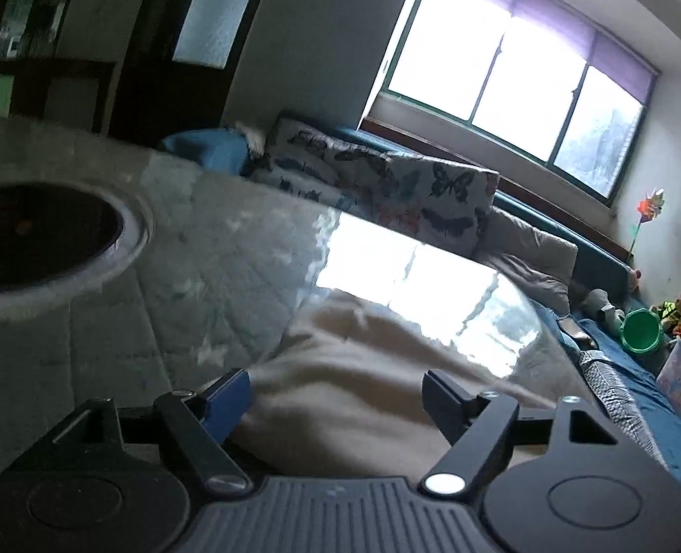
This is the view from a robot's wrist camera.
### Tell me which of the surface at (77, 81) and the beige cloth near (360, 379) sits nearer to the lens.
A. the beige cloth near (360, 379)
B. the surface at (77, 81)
A

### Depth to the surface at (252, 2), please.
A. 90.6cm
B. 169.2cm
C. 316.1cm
B

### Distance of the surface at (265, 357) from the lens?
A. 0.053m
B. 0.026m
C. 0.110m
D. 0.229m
D

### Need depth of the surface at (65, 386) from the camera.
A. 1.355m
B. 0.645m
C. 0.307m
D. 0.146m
D

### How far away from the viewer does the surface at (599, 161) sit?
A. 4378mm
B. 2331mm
B

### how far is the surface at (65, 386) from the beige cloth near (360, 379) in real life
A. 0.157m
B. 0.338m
A

